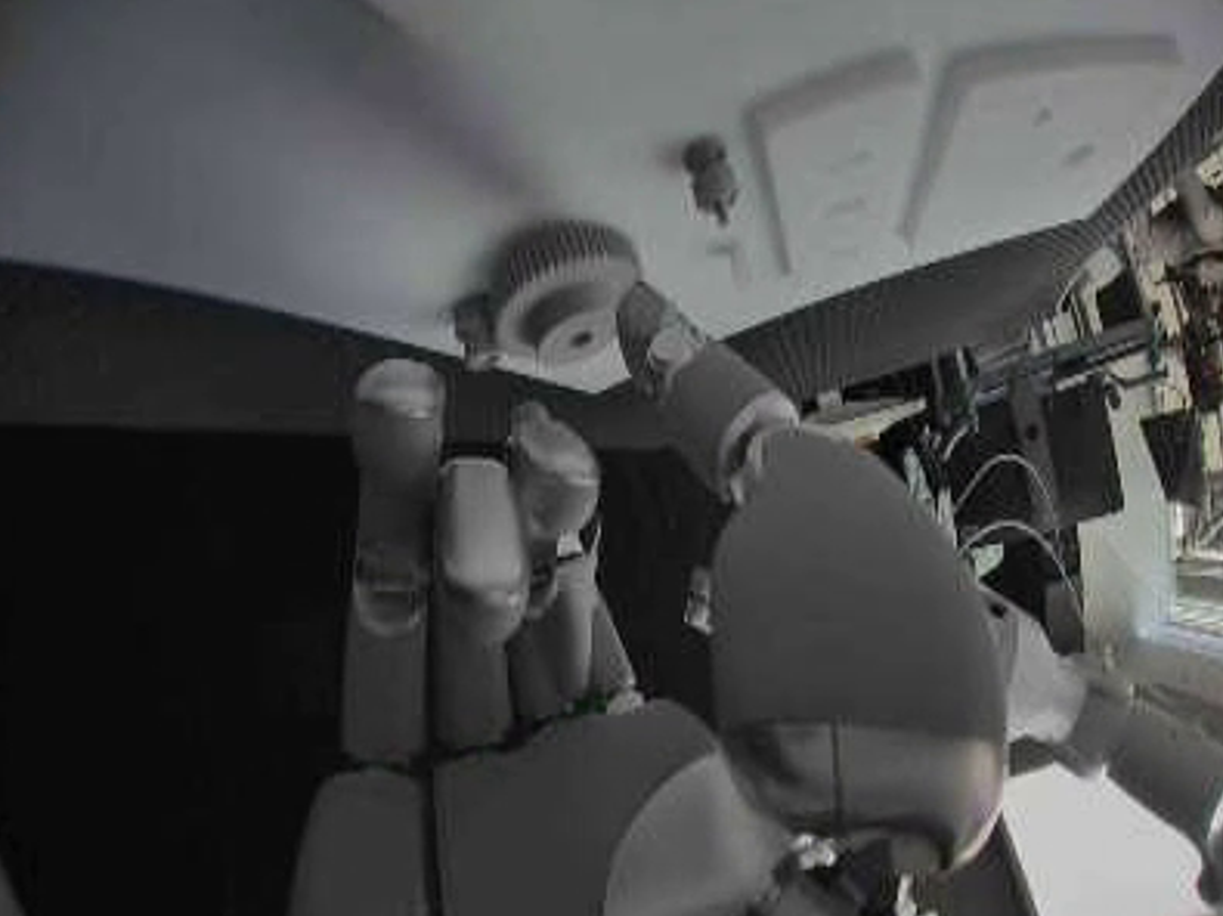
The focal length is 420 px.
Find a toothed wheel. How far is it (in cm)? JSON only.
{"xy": [555, 295], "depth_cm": 14.0}
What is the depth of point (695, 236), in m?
0.157
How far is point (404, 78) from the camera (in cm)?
6.5
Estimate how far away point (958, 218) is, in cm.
16.2
